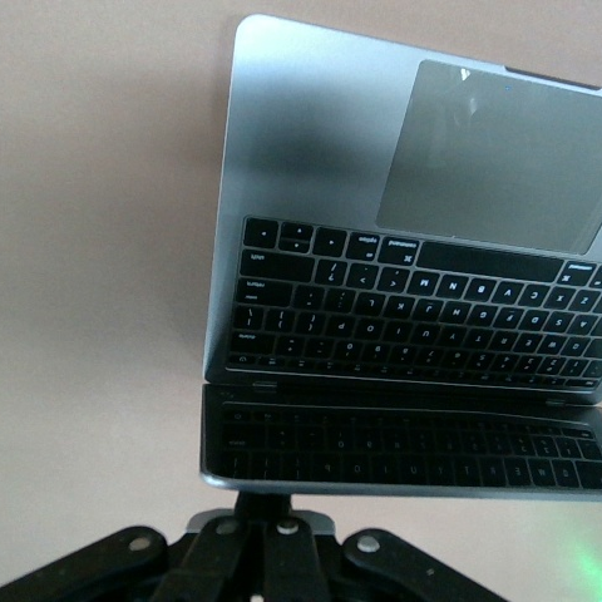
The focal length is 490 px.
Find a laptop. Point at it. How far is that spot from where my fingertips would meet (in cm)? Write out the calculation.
Where the fingertips would meet: pixel (268, 490), depth ≈ 16.4 cm
Laptop: pixel (454, 245), depth ≈ 27.6 cm
Forward = object depth - fingertip depth = 27.6 - 16.4 = 11.2 cm
Right of the fingertips ≈ 9.9 cm
Down from the fingertips ≈ -9.7 cm
Straight-line distance = sqrt(forward^2 + right^2 + down^2) = sqrt(11.2^2 + 9.9^2 + (-9.7)^2) = 17.8 cm
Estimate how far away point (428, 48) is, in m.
0.224
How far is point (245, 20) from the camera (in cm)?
20.7
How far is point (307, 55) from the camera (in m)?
0.216
